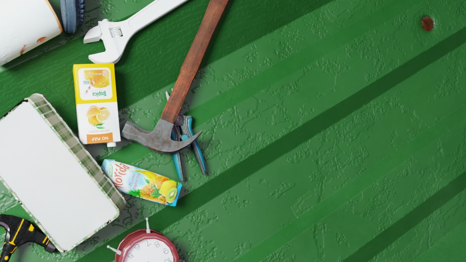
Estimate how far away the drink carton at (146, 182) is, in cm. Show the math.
Edges: (101, 166), (180, 190)
Physical size ≈ 12.6 cm
Size in pixels = √((180 - 101)² + (190 - 166)²) = 83 px
Focal length ≈ 420 px
Distance = focal length × physical size / size in pixels = 420 × 12.6 / 83 = 63.8 cm
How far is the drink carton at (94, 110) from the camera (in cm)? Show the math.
Edges: (100, 63), (108, 147)
Physical size ≈ 12.6 cm
Size in pixels = √((108 - 100)² + (147 - 63)²) = 84 px
Distance = focal length × physical size / size in pixels = 420 × 12.6 / 84 = 63.0 cm
